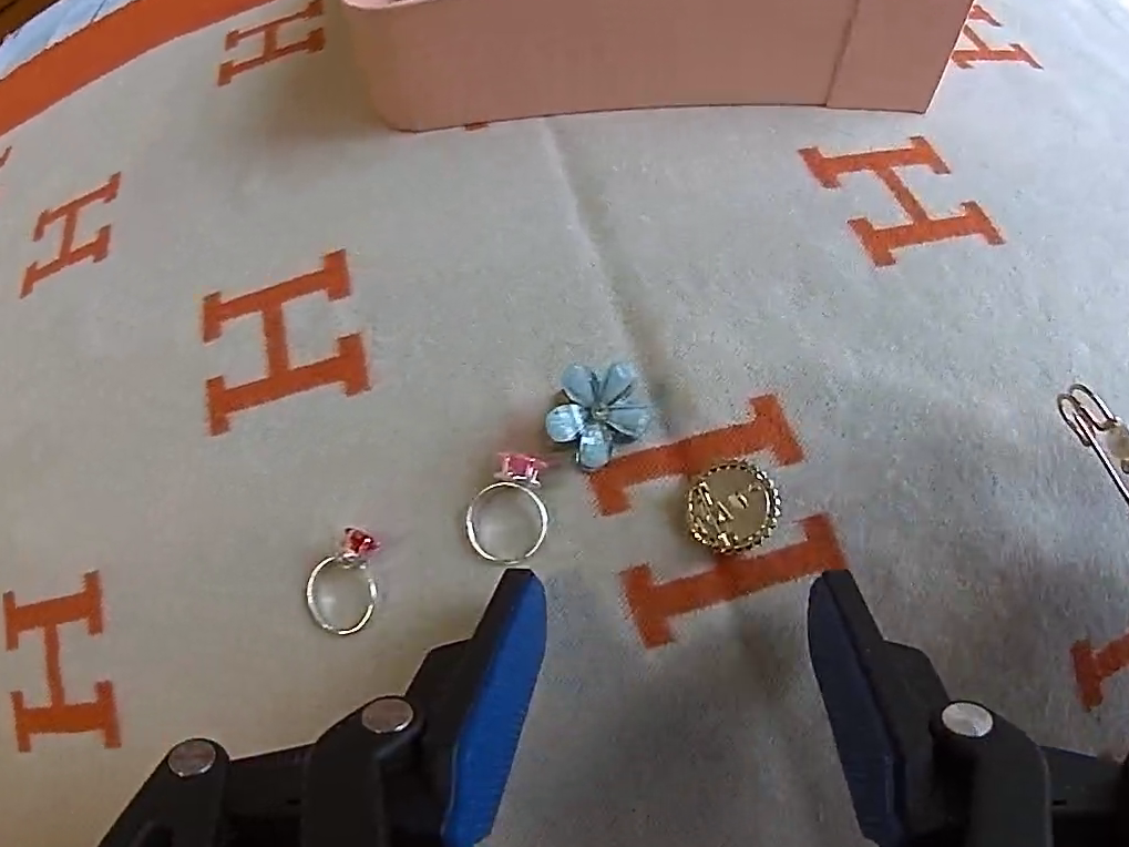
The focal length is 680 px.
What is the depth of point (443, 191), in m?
0.17
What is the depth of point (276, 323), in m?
0.15
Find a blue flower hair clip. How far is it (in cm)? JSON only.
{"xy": [601, 411], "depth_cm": 13.4}
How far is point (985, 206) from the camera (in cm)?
18.0
